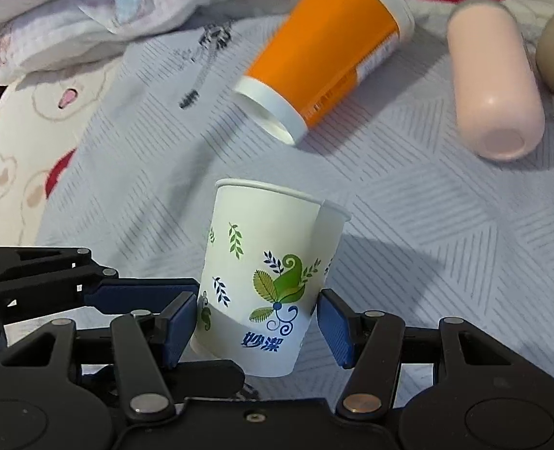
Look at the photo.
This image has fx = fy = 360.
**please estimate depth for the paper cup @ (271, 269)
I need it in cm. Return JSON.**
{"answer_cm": 13.0}

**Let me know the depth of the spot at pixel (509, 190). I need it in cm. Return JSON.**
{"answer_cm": 19.6}

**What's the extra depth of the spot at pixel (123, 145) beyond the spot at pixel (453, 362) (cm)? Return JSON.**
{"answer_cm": 26.0}

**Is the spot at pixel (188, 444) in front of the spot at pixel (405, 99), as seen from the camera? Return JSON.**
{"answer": true}

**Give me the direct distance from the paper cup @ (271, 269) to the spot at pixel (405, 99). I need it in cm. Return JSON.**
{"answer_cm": 18.9}

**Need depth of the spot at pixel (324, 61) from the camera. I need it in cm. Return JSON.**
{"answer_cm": 21.8}

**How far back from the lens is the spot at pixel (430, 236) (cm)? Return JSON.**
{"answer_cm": 20.4}

